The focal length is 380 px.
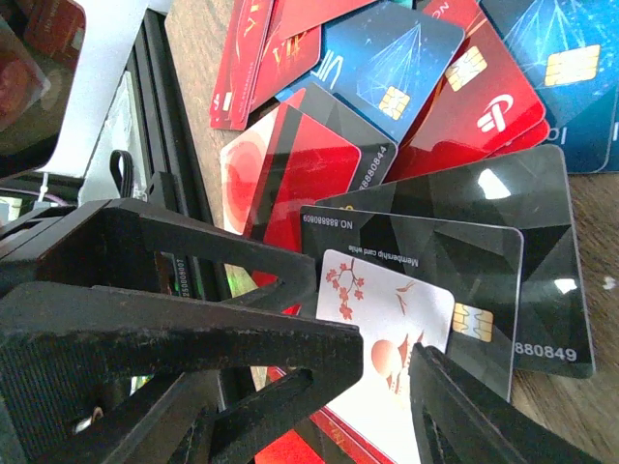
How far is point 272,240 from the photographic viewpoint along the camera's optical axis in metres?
0.177

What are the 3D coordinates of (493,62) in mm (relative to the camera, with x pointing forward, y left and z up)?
(102, -51, 47)

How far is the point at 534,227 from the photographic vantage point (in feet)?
0.302

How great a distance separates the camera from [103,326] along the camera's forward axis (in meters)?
0.068

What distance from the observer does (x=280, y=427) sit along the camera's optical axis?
0.311 feet

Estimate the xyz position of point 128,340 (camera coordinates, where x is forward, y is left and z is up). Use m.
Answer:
(0.069, 0.033, -0.020)

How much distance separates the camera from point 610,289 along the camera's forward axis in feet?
0.281

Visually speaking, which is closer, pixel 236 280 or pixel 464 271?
pixel 464 271

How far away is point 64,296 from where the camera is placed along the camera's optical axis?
7.2 centimetres

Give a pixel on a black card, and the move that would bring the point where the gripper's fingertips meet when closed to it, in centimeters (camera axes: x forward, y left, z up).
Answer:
(542, 222), offset (-0.4, -5.5, 3.7)

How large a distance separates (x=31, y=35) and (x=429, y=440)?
0.422ft

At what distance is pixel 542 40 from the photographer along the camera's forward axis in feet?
0.326

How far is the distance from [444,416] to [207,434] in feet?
0.179

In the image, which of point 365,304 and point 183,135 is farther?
point 183,135

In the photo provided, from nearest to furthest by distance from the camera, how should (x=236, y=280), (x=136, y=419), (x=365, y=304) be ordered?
(x=136, y=419) < (x=365, y=304) < (x=236, y=280)

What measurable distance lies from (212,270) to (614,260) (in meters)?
0.201

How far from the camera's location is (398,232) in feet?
0.393

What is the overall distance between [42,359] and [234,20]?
0.224 m
